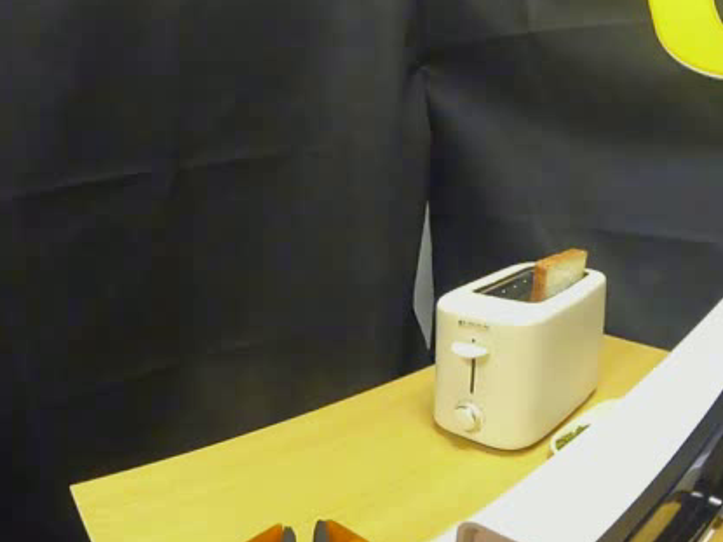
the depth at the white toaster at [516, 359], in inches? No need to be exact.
About 21 inches.
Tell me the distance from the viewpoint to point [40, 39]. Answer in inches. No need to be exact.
About 27 inches.
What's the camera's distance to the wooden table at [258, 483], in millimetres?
About 499 millimetres.
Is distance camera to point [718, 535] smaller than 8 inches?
No.
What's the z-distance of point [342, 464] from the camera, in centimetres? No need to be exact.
About 54 centimetres.
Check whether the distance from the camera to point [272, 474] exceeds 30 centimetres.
Yes.
